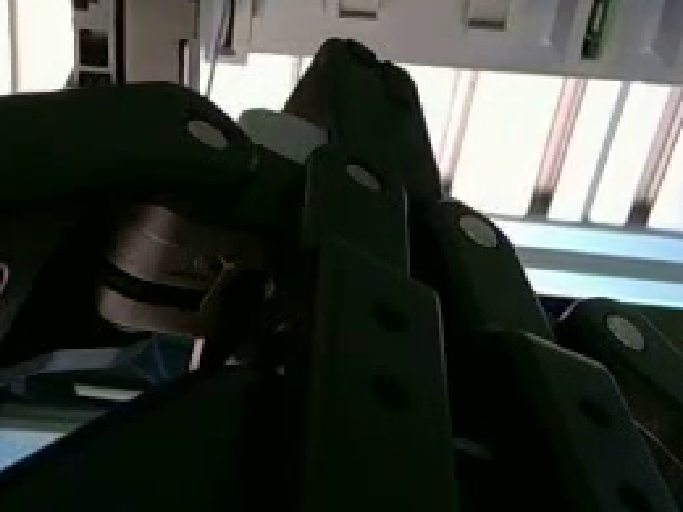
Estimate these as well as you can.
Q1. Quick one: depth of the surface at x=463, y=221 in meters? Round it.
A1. 0.13

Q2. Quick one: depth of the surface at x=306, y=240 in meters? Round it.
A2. 0.11

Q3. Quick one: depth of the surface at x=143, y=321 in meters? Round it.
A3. 0.11

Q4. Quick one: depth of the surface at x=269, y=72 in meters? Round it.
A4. 0.37

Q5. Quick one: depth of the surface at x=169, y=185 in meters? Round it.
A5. 0.11

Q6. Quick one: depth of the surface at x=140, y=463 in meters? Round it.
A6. 0.08

